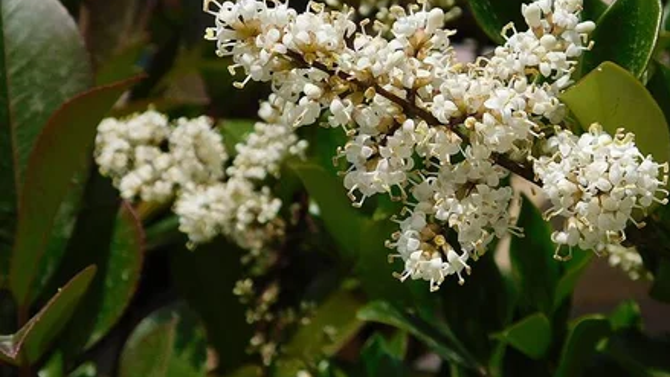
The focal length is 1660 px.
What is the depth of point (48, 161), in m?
0.479
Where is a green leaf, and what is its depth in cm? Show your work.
Position in the image: (55, 179)
Opposite edges: (12, 292), (95, 87)
Size in pixels = sqrt((95 - 12)^2 + (292 - 87)^2) = 221 px
Actual size: about 6.4 cm
Depth = focal length * actual size / size in pixels = 1660 * 6.4 / 221 = 48.1 cm
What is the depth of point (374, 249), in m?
0.524
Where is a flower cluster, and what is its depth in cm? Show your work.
Position in the image: (447, 119)
Opposite edges: (205, 5), (653, 202)
Size in pixels = sqrt((653 - 205)^2 + (202 - 5)^2) = 489 px
Actual size: about 11.6 cm
Depth = focal length * actual size / size in pixels = 1660 * 11.6 / 489 = 39.4 cm
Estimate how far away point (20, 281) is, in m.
0.498
